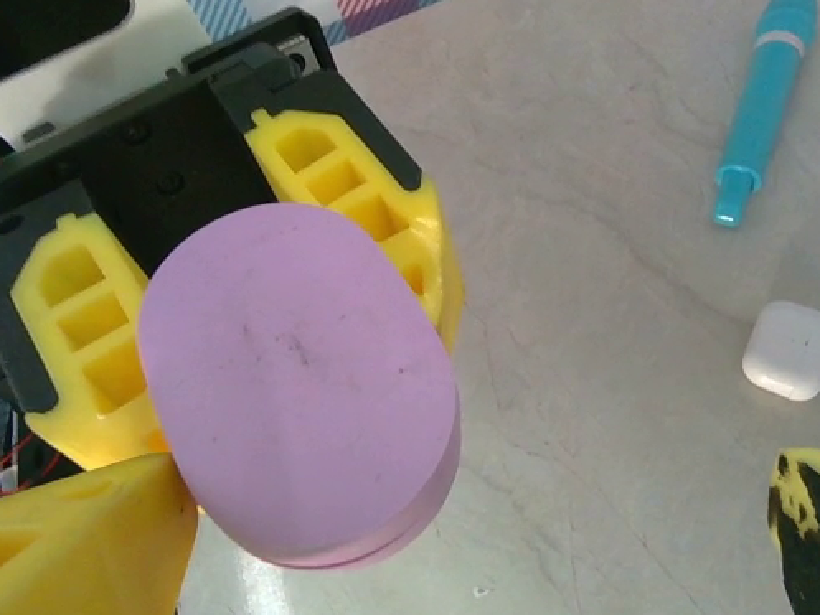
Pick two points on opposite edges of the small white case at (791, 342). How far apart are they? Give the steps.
Physical size ~ 5.7 cm
Endpoints: (775, 393), (804, 305)
Size in the image = sqrt((804 - 775)**2 + (393 - 305)**2) = 93 px
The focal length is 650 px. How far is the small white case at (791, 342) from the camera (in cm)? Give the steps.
Depth = focal length * physical size / size in the image = 650 * 5.7 / 93 = 39.8 cm
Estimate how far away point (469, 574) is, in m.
0.35
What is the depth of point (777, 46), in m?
0.50
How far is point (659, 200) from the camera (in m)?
0.48
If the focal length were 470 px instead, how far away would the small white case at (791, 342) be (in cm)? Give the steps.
Depth = focal length * physical size / size in the image = 470 * 5.7 / 93 = 28.8 cm
